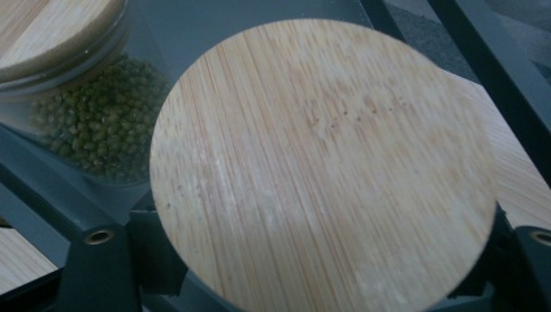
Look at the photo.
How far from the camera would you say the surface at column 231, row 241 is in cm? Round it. 6
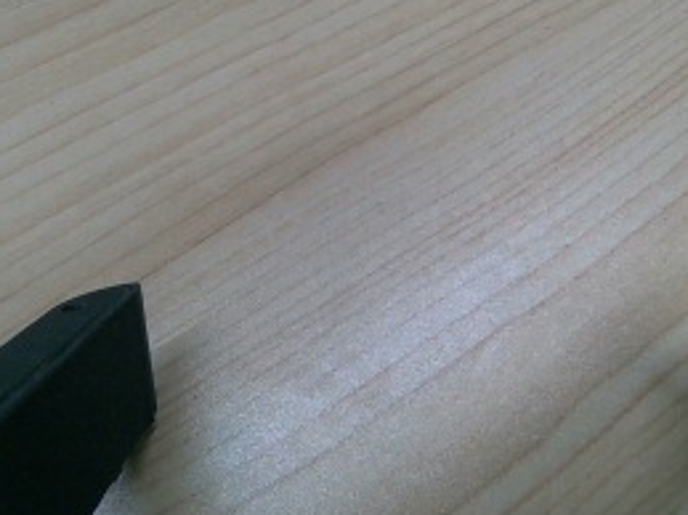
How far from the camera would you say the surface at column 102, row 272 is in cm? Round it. 13
